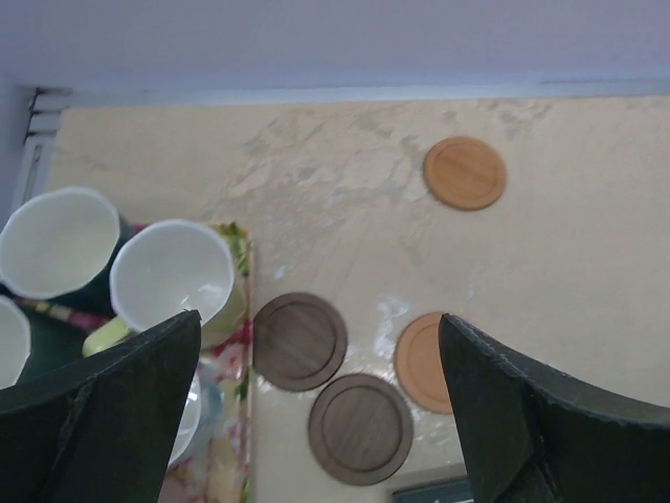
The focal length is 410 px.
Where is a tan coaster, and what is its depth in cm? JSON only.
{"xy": [464, 170], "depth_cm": 44.2}
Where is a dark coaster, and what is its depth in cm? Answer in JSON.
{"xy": [361, 429], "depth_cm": 34.9}
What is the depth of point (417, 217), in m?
0.426
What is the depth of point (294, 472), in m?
0.340
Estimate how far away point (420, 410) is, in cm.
36.0
